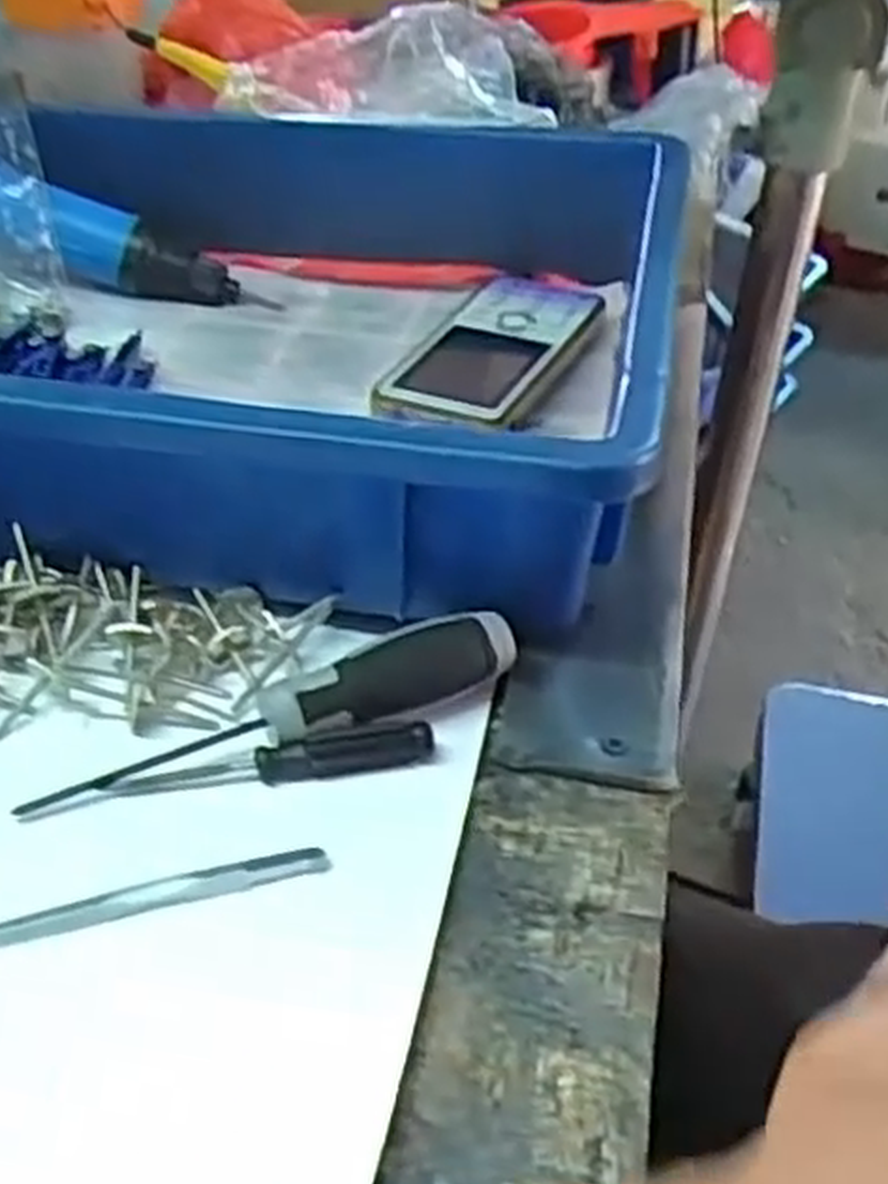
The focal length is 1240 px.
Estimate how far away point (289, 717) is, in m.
0.342
